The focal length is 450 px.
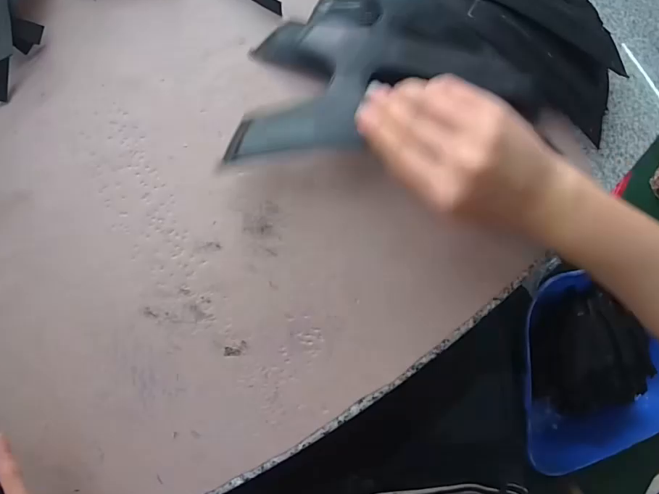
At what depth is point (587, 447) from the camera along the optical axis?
91.8cm

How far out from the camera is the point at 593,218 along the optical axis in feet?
0.860

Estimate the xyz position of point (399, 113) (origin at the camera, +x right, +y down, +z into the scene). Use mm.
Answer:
(44, -82, 265)

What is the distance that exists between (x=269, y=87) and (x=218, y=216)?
0.112m

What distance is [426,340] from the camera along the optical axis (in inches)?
13.21

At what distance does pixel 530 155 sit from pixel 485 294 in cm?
13.3

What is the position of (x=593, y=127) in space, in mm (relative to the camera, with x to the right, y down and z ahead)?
(241, -100, 341)

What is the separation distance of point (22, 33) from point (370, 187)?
0.350 metres

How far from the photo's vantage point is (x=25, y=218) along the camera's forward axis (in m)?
0.317

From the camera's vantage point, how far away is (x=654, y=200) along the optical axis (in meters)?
1.121

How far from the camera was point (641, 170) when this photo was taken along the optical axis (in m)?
1.130

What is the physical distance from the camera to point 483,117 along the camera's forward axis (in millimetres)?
235

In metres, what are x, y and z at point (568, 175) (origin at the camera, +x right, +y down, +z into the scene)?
(0.154, -0.042, 0.254)

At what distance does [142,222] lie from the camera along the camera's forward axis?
0.326 m

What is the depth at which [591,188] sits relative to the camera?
25.7 centimetres
